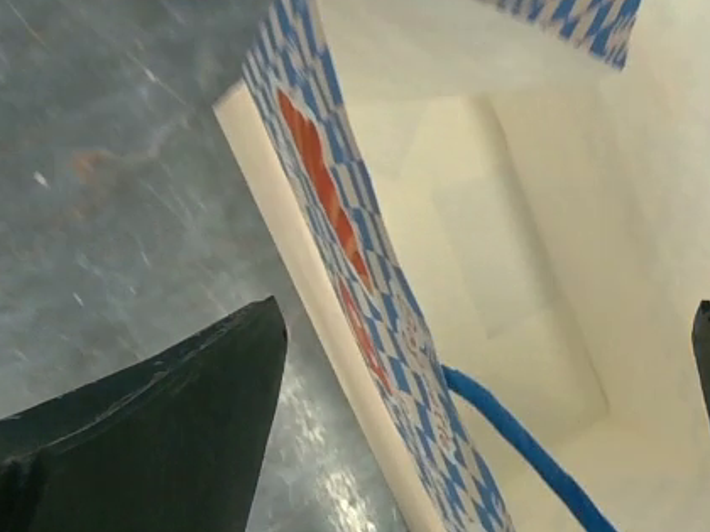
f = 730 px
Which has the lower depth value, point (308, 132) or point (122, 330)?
Point (308, 132).
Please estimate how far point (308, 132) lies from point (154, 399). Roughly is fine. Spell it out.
One hundred thirty millimetres.
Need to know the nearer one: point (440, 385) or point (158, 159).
Point (440, 385).
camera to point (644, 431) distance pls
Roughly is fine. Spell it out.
Four hundred forty-seven millimetres.
